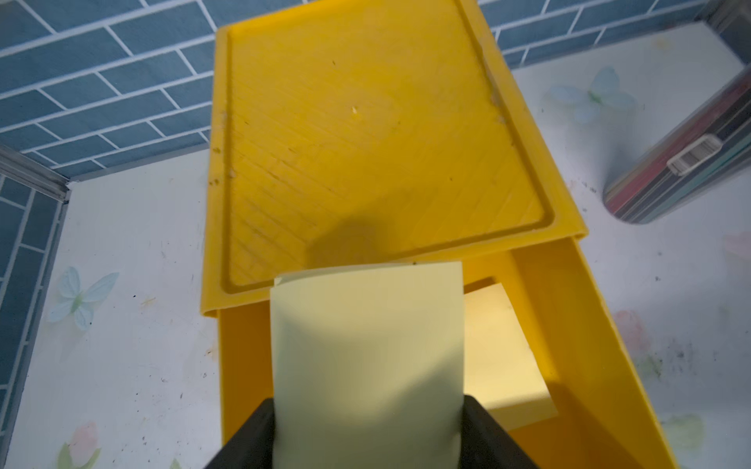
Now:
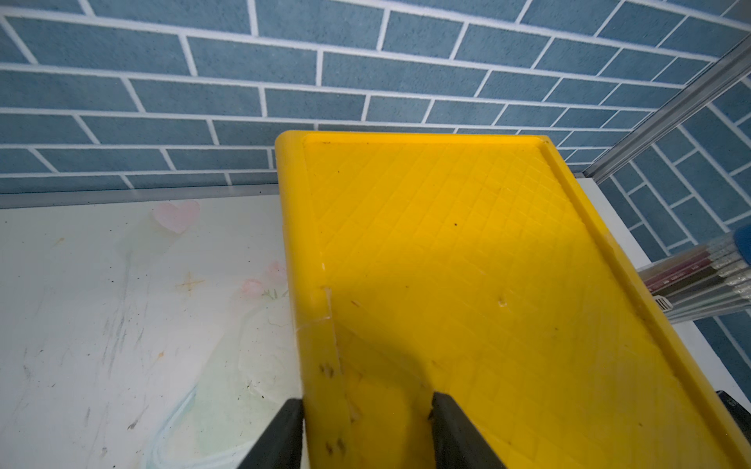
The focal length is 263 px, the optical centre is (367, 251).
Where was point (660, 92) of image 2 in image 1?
out of view
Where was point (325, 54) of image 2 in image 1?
out of view
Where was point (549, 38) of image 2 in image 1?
out of view
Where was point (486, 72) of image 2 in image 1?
out of view
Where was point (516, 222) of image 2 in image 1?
[388, 51]
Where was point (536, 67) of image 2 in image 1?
out of view
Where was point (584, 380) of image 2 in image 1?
[404, 150]
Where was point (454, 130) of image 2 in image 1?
hidden
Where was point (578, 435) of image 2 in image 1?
[381, 180]
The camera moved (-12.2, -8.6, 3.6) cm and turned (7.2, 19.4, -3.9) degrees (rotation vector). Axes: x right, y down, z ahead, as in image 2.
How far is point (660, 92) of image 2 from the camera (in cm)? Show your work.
Same point in image 1: out of view, so can't triangulate
Depth by eye ≈ 45.4 cm
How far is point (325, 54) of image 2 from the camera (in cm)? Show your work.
Same point in image 1: out of view, so can't triangulate
Depth by eye ≈ 27.7 cm
